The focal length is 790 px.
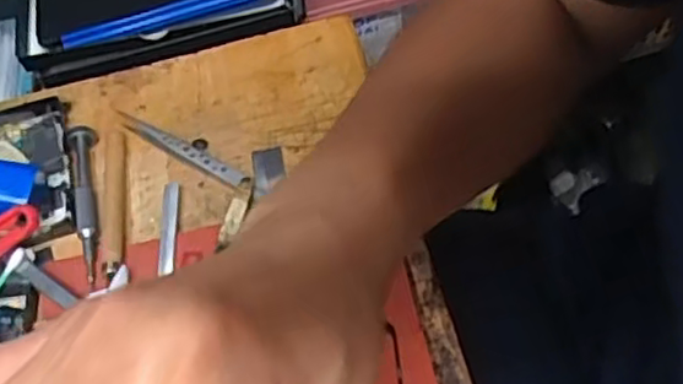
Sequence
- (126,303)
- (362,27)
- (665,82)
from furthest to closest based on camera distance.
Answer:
(362,27) > (665,82) > (126,303)

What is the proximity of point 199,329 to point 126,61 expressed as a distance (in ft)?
1.320

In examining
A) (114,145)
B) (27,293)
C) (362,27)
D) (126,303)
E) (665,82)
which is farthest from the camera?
(362,27)

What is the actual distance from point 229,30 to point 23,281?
0.711 ft

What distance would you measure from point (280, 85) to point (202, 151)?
0.225 feet

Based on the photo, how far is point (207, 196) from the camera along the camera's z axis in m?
0.480

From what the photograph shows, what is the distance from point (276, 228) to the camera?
258 millimetres

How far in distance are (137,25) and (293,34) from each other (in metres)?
0.109

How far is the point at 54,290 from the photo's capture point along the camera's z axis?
1.441 ft

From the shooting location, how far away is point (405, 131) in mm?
303

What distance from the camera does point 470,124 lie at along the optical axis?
32.6cm

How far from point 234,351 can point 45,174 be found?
35.0 cm

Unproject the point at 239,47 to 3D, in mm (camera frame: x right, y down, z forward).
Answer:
(-71, -101, 541)

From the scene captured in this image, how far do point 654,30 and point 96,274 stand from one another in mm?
317

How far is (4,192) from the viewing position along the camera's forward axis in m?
0.457

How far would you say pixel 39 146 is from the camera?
50.7cm

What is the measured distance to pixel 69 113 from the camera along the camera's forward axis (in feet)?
1.730

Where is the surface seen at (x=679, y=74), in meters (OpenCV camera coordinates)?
(0.141, -0.050, 0.330)

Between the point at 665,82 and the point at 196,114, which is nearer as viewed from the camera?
the point at 665,82

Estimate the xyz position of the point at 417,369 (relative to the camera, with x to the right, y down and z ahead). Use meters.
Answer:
(0.037, 0.087, 0.403)

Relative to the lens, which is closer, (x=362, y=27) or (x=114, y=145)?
(x=114, y=145)

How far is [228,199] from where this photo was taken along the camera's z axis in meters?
0.474

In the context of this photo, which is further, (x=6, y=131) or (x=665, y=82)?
(x=6, y=131)
